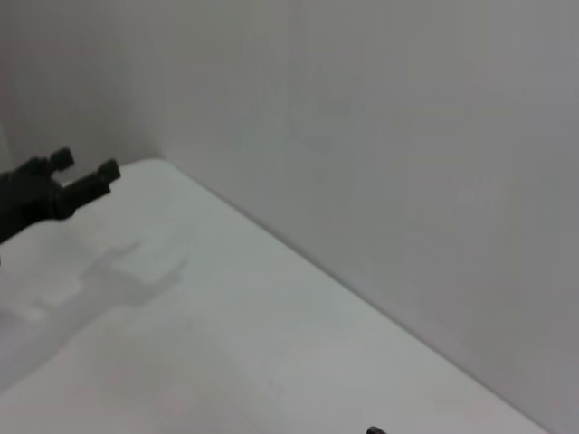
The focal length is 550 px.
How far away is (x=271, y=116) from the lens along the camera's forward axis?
24.53 inches

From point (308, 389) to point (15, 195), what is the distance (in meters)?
0.334

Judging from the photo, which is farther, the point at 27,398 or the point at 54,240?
the point at 54,240

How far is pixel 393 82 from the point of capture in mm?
462

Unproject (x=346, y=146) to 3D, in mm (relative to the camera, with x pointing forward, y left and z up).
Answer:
(542, -50, 72)

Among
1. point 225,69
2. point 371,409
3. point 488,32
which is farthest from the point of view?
point 225,69

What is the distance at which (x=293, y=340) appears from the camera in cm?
55.6

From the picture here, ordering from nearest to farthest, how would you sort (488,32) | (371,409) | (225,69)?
(488,32) < (371,409) < (225,69)

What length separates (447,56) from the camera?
0.414 meters

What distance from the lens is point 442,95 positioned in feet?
1.390

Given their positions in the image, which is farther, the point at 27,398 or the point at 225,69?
the point at 225,69

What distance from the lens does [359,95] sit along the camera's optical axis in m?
0.502

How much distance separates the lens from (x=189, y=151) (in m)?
0.817

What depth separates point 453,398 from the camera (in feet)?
1.665

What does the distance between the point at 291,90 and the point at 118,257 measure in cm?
28.5

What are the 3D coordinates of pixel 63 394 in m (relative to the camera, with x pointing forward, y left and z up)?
(0.489, 0.205, -0.156)

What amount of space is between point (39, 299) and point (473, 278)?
44.2 centimetres

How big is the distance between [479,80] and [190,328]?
1.183 ft

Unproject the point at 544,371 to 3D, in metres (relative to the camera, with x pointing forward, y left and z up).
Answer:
(0.455, -0.204, -0.126)

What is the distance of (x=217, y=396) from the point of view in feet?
1.624

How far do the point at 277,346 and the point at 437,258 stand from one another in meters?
0.182

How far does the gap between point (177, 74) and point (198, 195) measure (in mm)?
169
